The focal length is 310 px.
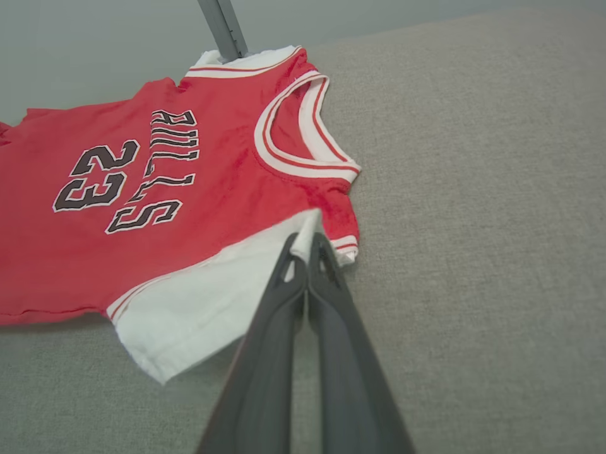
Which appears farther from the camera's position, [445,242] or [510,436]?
[445,242]

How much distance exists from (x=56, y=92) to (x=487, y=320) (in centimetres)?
104.0

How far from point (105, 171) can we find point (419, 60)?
0.339 metres

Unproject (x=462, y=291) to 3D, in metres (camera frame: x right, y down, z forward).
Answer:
(0.094, 0.037, 0.178)

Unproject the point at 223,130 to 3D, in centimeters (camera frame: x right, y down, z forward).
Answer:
(-7.8, -9.5, 30.2)

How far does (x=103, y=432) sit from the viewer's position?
19.1cm

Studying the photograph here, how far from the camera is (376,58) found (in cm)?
33.4

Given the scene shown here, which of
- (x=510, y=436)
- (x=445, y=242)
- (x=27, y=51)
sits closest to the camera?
(x=510, y=436)

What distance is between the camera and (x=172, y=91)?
0.356 metres

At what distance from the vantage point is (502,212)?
19.7cm

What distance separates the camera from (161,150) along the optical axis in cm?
29.4

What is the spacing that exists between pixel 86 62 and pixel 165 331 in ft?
2.761

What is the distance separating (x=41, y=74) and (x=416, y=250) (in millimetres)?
981

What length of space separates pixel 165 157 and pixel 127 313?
170 millimetres

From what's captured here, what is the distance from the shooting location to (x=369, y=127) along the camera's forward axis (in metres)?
0.264

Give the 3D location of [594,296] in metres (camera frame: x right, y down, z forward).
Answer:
(0.160, 0.038, 0.160)

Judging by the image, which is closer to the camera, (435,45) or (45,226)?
(45,226)

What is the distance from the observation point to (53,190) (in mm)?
313

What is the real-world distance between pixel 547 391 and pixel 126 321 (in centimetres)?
21.7

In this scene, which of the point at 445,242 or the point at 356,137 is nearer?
the point at 445,242

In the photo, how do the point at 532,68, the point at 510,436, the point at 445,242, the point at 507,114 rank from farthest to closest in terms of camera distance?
the point at 532,68, the point at 507,114, the point at 445,242, the point at 510,436

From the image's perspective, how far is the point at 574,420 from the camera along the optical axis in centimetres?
13.8

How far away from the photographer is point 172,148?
298 mm
